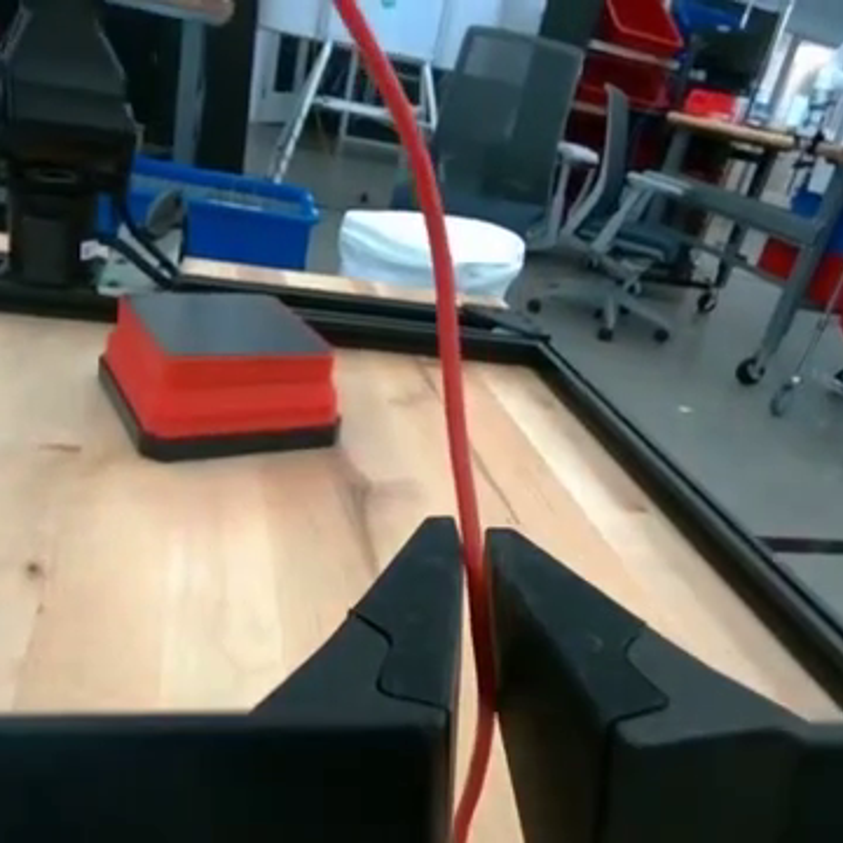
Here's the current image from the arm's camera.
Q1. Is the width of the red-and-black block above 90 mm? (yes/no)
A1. yes

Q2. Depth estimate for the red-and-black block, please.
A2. 378 mm

